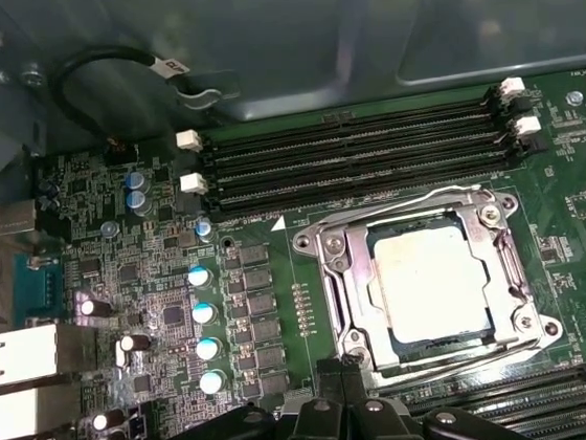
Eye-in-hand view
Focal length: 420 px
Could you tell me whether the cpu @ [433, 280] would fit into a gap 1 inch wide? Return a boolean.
False
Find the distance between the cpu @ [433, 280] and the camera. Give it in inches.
6.6
